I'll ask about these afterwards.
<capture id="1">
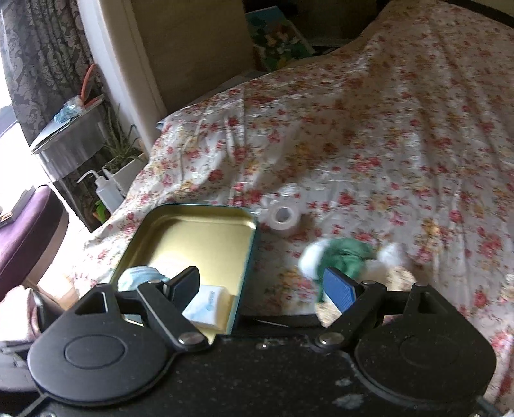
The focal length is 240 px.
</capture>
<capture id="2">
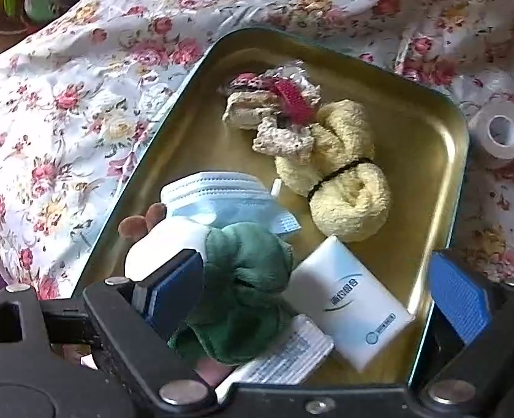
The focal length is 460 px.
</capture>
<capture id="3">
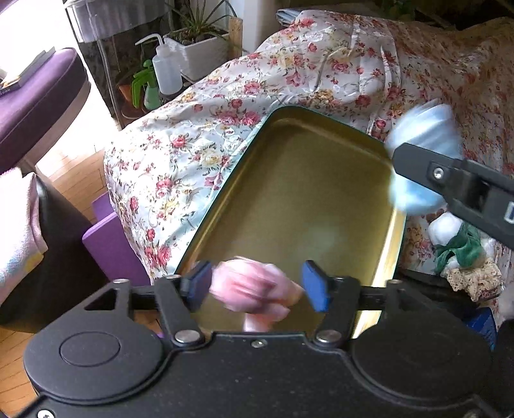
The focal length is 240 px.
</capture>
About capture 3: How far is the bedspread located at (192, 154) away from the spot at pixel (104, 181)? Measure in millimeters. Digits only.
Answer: 598
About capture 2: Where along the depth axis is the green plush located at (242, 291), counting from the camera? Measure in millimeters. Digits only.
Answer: 223
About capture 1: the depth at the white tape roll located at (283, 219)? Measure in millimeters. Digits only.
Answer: 341
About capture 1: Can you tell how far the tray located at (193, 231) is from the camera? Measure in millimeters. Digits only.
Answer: 370
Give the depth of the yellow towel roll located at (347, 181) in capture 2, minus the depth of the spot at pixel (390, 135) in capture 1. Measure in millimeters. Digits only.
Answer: -142
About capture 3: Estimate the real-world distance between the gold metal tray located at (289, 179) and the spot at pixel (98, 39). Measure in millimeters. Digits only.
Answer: 632
